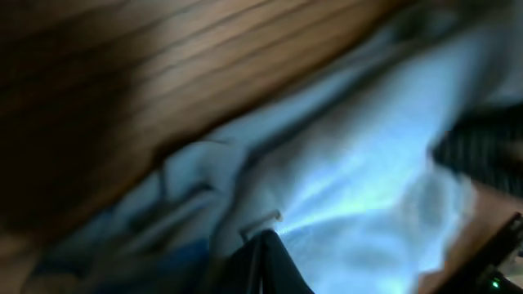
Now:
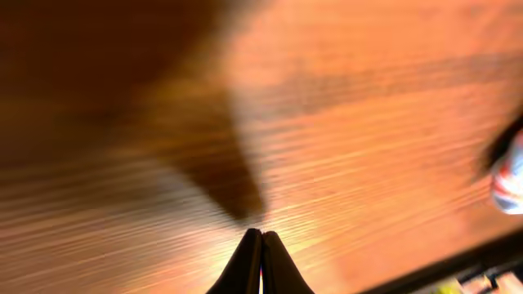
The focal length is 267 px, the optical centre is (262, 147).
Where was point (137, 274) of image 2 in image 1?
out of view
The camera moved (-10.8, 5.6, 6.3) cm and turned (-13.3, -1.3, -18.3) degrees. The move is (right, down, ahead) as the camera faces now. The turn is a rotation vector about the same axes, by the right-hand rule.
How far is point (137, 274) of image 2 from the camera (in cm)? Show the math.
In image 1: out of view, so can't triangulate
Estimated depth ≈ 9.9 cm
